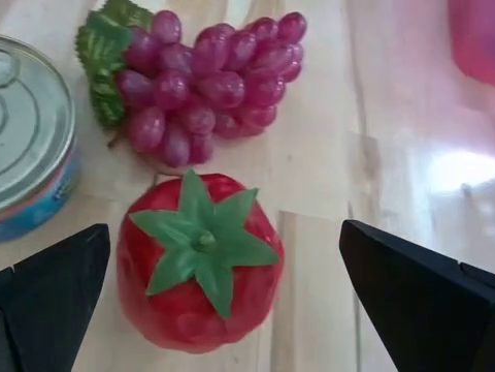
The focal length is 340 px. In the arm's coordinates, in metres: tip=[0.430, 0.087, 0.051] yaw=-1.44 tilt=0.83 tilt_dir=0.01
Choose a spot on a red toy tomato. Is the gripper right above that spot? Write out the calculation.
Red toy tomato: pixel (198, 257)
Spot straight below the gripper: (233, 240)
Gap right in the picture ≈ -0.012 m
Gap up in the picture ≈ -0.006 m
Picture right, in the arm's axes = (cos(yaw), sin(yaw)) = (cos(-1.44), sin(-1.44)) = (0.130, -0.991)
Picture up, in the arm's axes = (-sin(yaw), cos(yaw)) = (0.991, 0.130)
Move = gap right × picture right + gap up × picture up = -0.012 × (0.130, -0.991) + (-0.006) × (0.991, 0.130) = (-0.008, 0.011) m
Target = tip + move = (0.430, 0.087) + (-0.008, 0.011) = (0.422, 0.098) m
Length of the move = √((-0.008)² + 0.011²) = 0.014 m
Lined up (within 0.02 m)? 0.014 < 0.02, so yes
